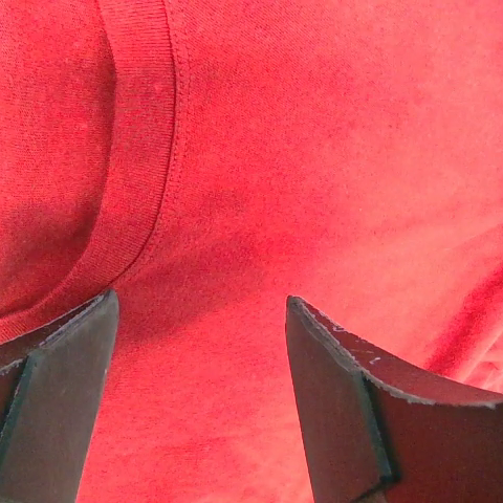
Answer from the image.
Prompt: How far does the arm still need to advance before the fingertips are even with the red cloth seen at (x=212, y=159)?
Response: Roughly 1.4 in.

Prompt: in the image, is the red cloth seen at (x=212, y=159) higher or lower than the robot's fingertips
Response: Higher.

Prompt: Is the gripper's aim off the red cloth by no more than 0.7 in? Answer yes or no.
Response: No.

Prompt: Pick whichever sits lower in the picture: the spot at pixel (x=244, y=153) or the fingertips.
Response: The fingertips.

